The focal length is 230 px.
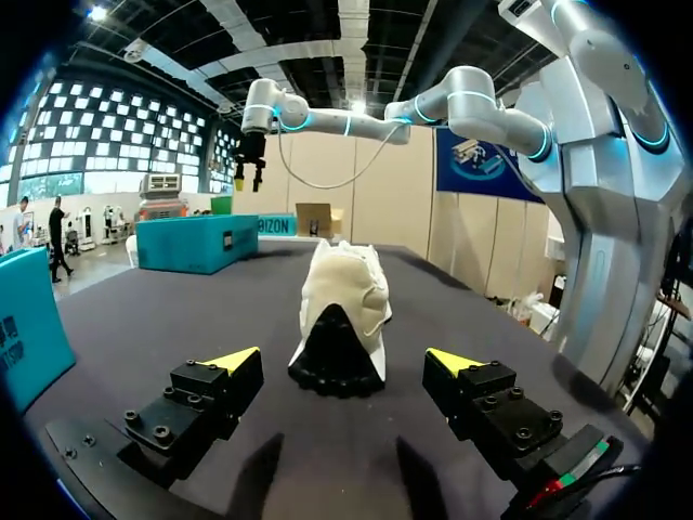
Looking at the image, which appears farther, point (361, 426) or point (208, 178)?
point (208, 178)

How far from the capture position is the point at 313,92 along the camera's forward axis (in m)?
4.991

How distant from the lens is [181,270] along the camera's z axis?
49.5 centimetres

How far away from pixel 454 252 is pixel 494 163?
102.5 cm

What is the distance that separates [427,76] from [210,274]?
582.0cm

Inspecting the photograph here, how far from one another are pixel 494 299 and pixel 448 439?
109.05 inches

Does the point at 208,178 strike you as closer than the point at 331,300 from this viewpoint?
No

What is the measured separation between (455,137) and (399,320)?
202.9 cm

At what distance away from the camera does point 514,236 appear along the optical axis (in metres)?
2.083

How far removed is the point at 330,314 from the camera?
168 millimetres

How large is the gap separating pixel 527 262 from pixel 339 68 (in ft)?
18.285

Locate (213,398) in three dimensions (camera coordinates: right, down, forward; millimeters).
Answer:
(-47, 47, 62)

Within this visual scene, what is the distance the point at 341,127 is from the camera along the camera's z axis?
701mm

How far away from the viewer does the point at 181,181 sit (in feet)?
8.245

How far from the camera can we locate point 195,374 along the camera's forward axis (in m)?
0.066

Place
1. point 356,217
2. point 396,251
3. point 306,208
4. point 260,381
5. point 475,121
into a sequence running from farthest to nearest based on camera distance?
1. point 356,217
2. point 306,208
3. point 396,251
4. point 475,121
5. point 260,381

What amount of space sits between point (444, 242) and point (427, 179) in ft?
2.195

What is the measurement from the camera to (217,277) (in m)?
0.484

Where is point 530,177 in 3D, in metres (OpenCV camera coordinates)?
(0.543, -0.257, 0.471)

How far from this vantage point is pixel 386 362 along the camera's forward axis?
0.234 metres

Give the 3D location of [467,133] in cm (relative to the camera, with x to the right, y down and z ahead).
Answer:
(28.2, -30.2, 41.0)

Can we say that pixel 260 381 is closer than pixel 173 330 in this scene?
Yes

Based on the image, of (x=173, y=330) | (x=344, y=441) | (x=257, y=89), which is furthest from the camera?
(x=257, y=89)
